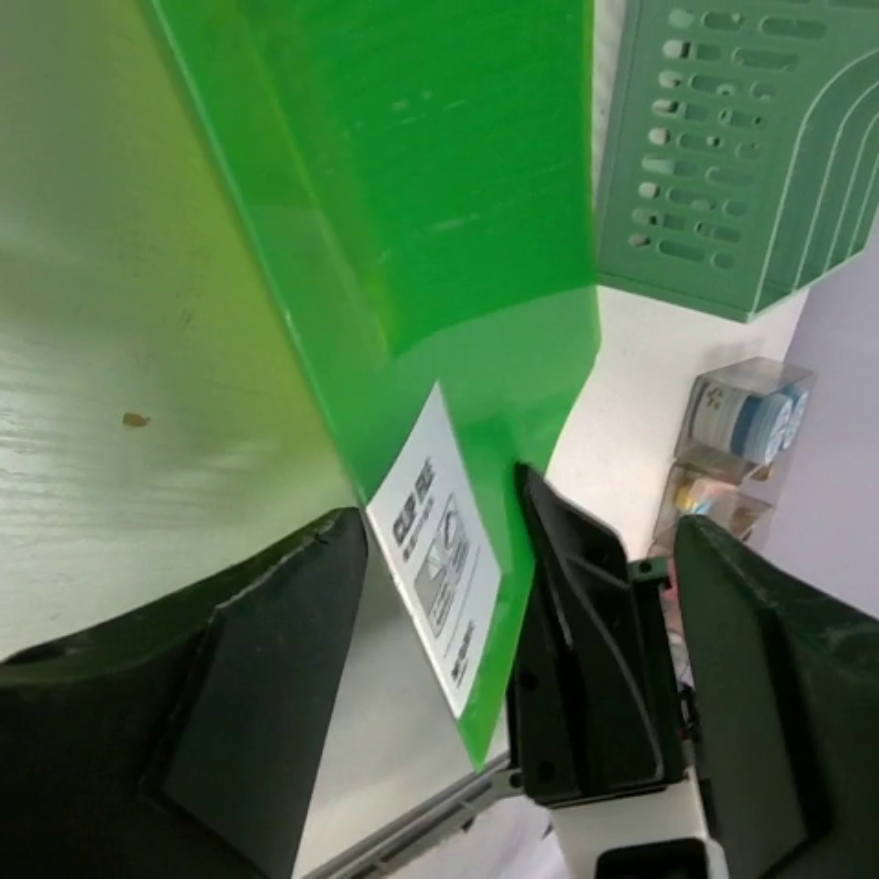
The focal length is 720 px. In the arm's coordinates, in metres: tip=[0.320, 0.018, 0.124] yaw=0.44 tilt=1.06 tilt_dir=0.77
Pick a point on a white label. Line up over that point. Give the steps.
White label: at (423, 513)
Where the gripper would land: (401, 480)
Gap right in the image ≈ 0.006 m
Gap up in the image ≈ -0.014 m
Image right, in the arm's axes = (cos(yaw), sin(yaw)) = (cos(0.44), sin(0.44)) = (0.905, 0.426)
Image up, in the arm's axes = (-sin(yaw), cos(yaw)) = (-0.426, 0.905)
Move = gap right × image right + gap up × image up = 0.006 × (0.905, 0.426) + (-0.014) × (-0.426, 0.905) = (0.011, -0.010) m
New position = tip + move = (0.320, 0.018) + (0.011, -0.010) = (0.331, 0.008) m
Distance to move = √(0.011² + (-0.010)²) = 0.015 m
Lined up before moving (within 0.02 m)? 0.015 < 0.02, so yes
